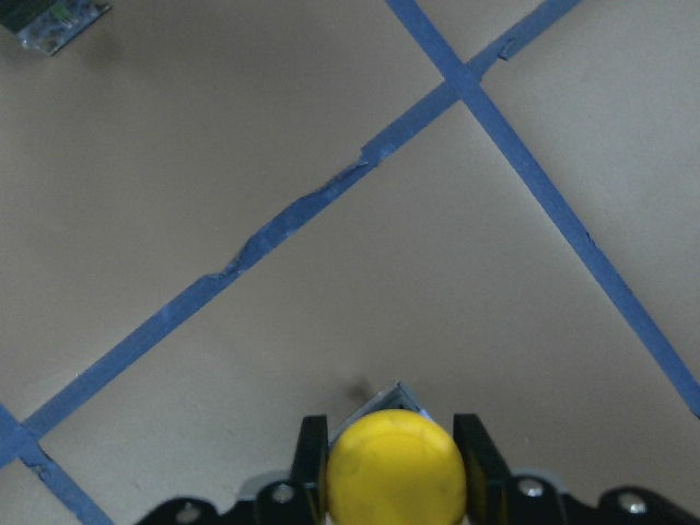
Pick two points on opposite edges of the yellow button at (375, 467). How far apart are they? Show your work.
Real size ≈ 3.7 cm
Endpoints: (327, 467), (464, 467)
Size in the image = 464 - 327 = 137 px
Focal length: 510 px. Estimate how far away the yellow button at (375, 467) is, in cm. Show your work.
Distance = focal length * real size / size in the image = 510 * 3.7 / 137 = 13.8 cm
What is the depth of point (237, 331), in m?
0.214
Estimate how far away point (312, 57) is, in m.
0.207
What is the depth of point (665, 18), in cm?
21.6
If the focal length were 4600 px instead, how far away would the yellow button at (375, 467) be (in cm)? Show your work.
Distance = focal length * real size / size in the image = 4600 * 3.7 / 137 = 124.2 cm
